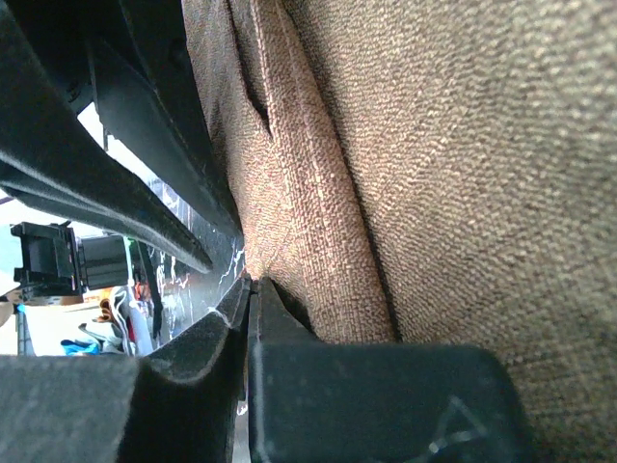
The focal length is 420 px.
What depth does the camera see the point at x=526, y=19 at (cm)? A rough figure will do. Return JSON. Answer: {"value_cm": 6}
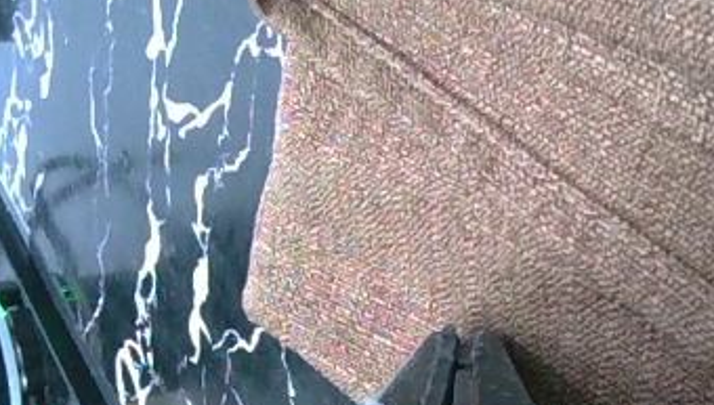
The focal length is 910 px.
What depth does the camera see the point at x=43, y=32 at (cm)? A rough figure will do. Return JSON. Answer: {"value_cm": 35}
